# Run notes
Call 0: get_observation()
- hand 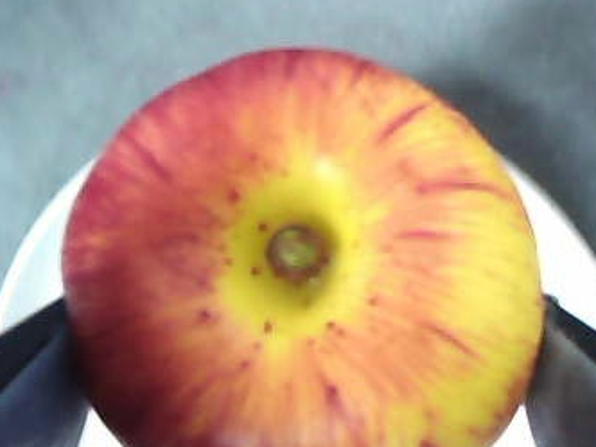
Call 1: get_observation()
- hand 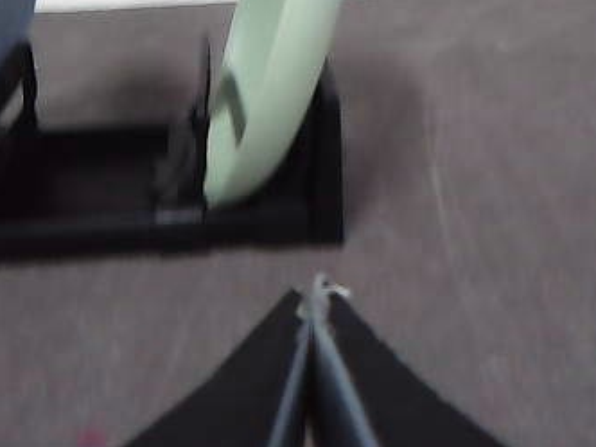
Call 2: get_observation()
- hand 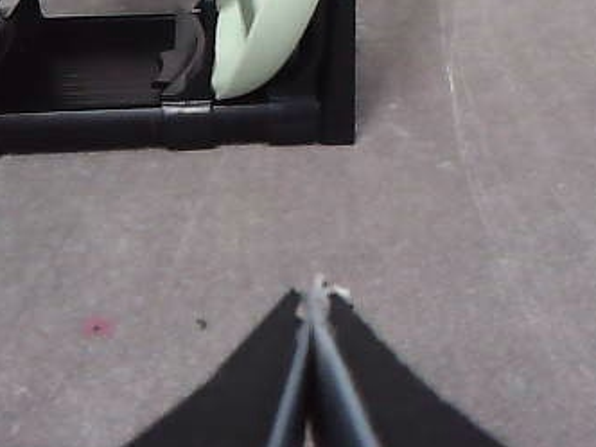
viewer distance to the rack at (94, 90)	41.8 centimetres
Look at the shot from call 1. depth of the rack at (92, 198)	43.5 centimetres
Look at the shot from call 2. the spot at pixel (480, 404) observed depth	26.6 centimetres
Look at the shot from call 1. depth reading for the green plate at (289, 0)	30.3 centimetres
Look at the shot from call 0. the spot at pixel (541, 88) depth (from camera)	25.4 centimetres
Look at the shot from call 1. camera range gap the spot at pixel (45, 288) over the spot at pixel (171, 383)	5.4 centimetres
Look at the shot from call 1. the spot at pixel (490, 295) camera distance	36.4 centimetres
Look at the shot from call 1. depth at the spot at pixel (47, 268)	39.1 centimetres
